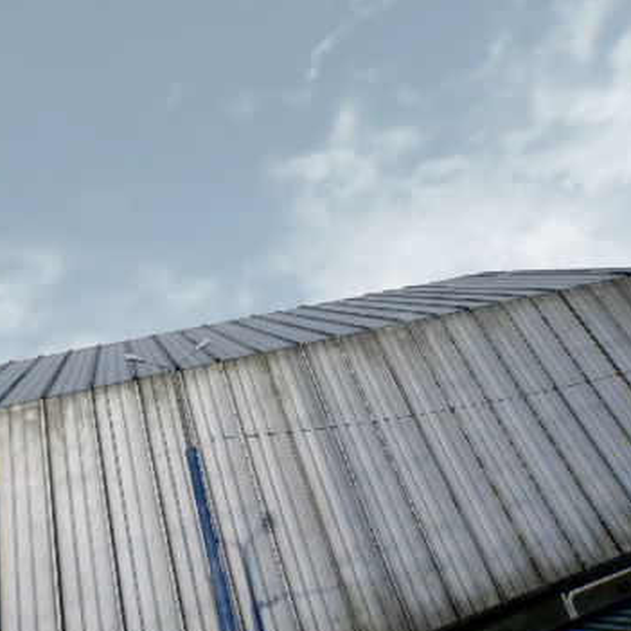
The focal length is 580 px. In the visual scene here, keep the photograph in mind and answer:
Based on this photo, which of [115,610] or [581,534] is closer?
[115,610]

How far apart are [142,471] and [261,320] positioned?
14.2m

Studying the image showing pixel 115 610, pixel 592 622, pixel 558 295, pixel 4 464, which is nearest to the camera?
pixel 592 622

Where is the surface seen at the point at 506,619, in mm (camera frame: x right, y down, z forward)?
(5280, 8483, 16490)

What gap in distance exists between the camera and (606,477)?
64.4 ft

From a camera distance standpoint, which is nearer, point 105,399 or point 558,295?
point 105,399

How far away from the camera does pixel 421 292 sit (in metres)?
32.1

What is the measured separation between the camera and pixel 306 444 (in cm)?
1855

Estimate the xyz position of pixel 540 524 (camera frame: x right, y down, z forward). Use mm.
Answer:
(6919, 6467, 18256)

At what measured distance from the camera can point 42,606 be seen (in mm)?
14722

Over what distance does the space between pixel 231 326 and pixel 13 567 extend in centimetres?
1662

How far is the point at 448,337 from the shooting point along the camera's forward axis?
22.1 m

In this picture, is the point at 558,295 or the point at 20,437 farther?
the point at 558,295

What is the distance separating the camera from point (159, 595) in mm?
15320

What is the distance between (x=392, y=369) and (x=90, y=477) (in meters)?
10.6

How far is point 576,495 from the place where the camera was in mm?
19038

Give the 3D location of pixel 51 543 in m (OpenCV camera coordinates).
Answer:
(-7.23, 6.23, 15.62)

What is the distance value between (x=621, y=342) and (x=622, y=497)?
6.67 meters

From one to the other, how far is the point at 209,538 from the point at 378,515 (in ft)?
22.0

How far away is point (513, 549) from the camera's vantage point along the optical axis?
17.6 m

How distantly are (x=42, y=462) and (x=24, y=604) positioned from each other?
3789mm

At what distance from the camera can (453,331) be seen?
22333mm

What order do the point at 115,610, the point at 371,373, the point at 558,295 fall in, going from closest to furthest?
the point at 115,610, the point at 371,373, the point at 558,295
